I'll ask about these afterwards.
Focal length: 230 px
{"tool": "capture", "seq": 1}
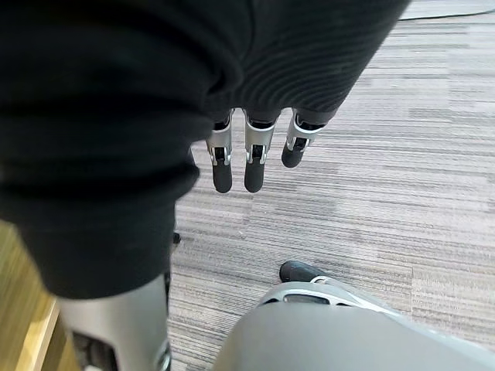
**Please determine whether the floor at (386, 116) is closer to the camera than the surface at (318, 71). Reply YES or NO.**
NO

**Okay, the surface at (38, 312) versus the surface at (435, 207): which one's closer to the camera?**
The surface at (38, 312)

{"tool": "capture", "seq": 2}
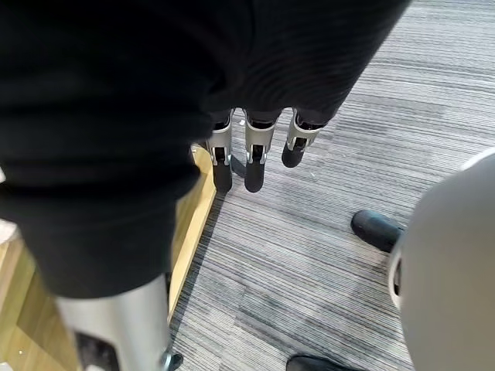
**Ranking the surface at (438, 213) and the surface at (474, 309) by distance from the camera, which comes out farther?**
The surface at (438, 213)

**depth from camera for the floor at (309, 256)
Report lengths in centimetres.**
55 cm

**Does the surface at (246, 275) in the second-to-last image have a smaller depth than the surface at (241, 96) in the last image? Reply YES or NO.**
NO

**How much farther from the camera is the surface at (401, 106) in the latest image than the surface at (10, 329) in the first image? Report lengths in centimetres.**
16 cm

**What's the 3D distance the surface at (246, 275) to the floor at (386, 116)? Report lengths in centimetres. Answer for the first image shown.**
54 cm

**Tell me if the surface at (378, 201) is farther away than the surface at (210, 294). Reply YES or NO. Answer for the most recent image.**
NO

